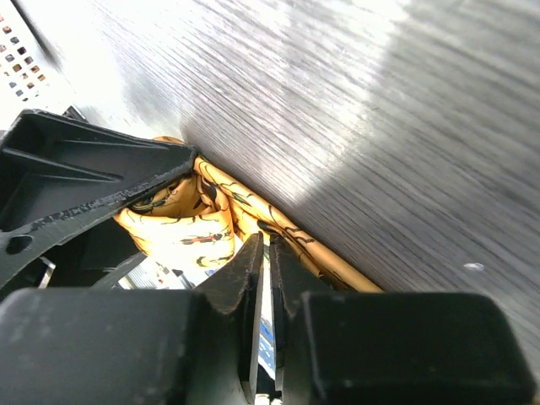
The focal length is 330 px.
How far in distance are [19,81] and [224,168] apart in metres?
0.32

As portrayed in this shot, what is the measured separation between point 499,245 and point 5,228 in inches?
7.04

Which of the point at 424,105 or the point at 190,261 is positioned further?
the point at 190,261

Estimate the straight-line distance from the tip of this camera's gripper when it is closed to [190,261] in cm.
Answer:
3.9

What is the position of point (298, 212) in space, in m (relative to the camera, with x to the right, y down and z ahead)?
(0.010, 0.004, 0.122)

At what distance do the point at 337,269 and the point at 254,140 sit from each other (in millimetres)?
53

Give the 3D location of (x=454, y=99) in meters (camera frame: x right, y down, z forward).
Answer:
(0.029, -0.016, 0.052)

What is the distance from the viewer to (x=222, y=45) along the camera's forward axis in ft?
0.30

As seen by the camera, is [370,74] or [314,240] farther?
[314,240]

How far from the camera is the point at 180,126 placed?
6.49 inches

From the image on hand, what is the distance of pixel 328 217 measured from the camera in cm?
10.7

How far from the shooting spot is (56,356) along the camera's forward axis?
31 mm

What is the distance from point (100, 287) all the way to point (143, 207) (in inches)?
2.44

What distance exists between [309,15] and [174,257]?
0.409 feet

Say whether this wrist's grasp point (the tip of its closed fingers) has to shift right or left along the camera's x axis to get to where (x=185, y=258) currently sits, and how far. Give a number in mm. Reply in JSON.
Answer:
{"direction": "left", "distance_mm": 38}

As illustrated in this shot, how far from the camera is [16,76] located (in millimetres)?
329

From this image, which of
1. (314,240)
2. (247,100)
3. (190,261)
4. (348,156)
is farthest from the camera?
(190,261)

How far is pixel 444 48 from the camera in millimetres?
49

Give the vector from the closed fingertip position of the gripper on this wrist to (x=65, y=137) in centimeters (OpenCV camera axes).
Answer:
(-9.9, -5.0, 1.2)

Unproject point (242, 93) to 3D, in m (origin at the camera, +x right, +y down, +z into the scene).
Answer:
(-0.009, -0.033, 0.100)

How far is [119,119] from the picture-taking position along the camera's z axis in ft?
0.90

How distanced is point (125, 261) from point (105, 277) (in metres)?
0.01

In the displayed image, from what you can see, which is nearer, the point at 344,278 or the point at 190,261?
the point at 344,278

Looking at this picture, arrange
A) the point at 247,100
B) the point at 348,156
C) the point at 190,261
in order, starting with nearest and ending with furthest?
1. the point at 348,156
2. the point at 247,100
3. the point at 190,261

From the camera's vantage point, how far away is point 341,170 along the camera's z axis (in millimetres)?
86

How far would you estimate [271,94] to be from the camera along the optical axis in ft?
0.29

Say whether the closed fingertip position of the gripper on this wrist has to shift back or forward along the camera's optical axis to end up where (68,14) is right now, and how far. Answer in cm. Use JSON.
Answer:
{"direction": "forward", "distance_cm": 4.6}
